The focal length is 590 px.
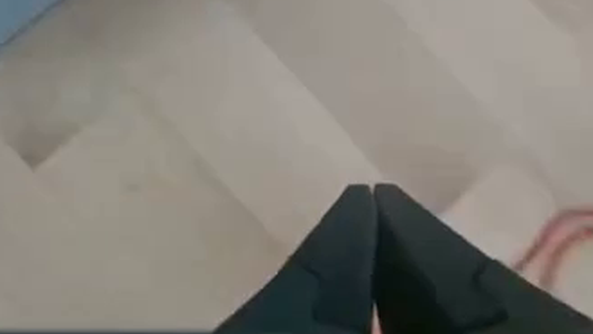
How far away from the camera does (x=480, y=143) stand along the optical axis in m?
0.227

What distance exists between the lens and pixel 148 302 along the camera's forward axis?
0.716 feet

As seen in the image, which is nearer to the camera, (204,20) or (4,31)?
(4,31)

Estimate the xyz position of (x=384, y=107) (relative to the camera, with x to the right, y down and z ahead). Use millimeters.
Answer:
(34, -23, 224)

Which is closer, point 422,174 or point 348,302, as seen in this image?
point 348,302

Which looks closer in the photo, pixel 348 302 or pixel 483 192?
pixel 348 302

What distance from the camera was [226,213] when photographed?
0.220 meters

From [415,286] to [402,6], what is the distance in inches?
6.51

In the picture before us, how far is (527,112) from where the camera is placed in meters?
0.228

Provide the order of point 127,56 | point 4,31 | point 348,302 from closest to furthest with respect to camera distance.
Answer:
1. point 348,302
2. point 4,31
3. point 127,56

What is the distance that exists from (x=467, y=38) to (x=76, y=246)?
167mm

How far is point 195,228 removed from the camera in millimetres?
219

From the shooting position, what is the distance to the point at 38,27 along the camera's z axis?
21.5 cm

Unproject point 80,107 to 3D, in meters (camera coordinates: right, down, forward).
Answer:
(-0.079, -0.022, 0.216)

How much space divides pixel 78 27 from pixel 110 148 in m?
0.046

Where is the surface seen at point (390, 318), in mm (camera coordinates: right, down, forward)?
(15, 24, 94)

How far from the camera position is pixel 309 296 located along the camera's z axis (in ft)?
0.216

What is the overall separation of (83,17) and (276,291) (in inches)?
7.11

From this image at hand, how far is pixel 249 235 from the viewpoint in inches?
8.70

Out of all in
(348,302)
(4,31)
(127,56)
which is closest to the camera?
(348,302)

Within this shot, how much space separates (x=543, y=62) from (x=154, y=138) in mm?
155

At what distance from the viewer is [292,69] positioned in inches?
8.73
